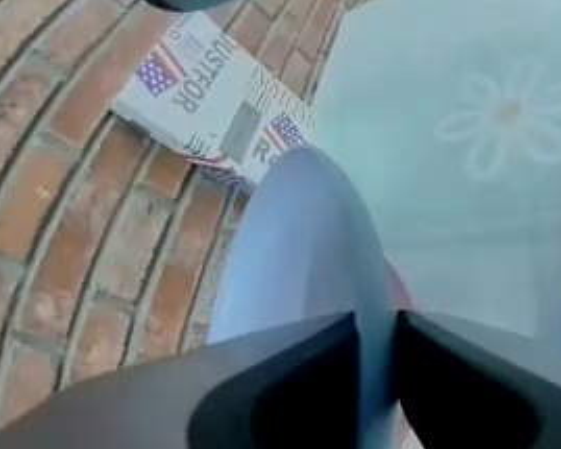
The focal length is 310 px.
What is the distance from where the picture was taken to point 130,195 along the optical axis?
0.376 m

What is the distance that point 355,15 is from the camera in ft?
1.970

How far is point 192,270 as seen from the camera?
1.381 ft

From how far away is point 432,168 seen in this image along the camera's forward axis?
1.022 feet

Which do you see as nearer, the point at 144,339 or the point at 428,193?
the point at 428,193

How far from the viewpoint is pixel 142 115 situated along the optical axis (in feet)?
1.149

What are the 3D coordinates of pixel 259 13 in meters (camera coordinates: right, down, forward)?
(-0.058, -0.377, 0.513)

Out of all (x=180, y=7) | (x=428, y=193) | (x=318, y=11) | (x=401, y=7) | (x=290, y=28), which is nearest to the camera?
(x=180, y=7)

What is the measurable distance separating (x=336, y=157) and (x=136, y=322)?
32.7 centimetres

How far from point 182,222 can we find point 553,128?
0.436 meters

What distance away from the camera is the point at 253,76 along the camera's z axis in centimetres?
44.6

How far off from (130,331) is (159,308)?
42 millimetres

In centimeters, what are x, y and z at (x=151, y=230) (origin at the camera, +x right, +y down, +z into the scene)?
(-15.4, 1.0, 39.0)

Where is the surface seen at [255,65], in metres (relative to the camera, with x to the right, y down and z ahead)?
(-0.047, -0.234, 0.448)

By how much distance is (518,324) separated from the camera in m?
0.200

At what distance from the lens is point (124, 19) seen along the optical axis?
1.189 feet

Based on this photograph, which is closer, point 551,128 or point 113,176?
point 551,128

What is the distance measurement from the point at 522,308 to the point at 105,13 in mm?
549

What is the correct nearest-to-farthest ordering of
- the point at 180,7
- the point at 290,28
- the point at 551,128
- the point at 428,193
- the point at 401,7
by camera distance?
1. the point at 180,7
2. the point at 551,128
3. the point at 428,193
4. the point at 401,7
5. the point at 290,28

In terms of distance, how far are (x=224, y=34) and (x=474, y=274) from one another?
0.440 meters

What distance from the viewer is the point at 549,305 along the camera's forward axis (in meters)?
0.185

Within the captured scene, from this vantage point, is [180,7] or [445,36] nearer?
[180,7]

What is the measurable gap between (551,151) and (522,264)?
0.369ft
